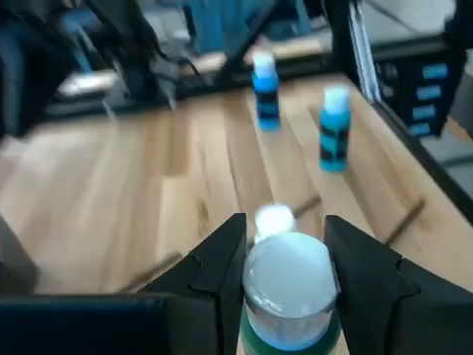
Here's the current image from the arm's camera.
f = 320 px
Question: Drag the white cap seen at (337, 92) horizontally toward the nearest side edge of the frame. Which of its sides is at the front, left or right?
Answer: right

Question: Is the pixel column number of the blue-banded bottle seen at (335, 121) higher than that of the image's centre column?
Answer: yes

